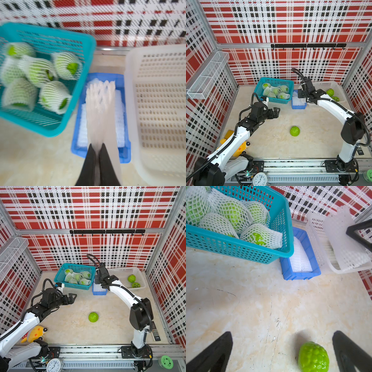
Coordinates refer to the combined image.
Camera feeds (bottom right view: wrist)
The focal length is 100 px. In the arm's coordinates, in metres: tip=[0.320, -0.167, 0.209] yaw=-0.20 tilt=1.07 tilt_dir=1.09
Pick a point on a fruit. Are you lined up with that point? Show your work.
Fruit: at (313, 357)
Spot straight below the gripper: (245, 340)
Offset right in the image ~ 0.149 m
Offset up in the image ~ -0.032 m
Image right, in the arm's axes = (cos(yaw), sin(yaw)) = (cos(-0.20), sin(-0.20)) = (0.980, -0.199)
Image up, in the arm's axes = (-sin(yaw), cos(yaw)) = (0.199, 0.980)
Move = offset right * image right + offset up * image up = 0.149 * (0.980, -0.199) + (-0.032) * (0.199, 0.980) = (0.140, -0.061) m
New position = tip + move = (0.320, -0.167) + (0.140, -0.061) = (0.460, -0.228) m
Length of the move = sqrt(0.140**2 + (-0.061)**2) = 0.153 m
Lined up (within 0.02 m)? 0.153 >= 0.02, so no
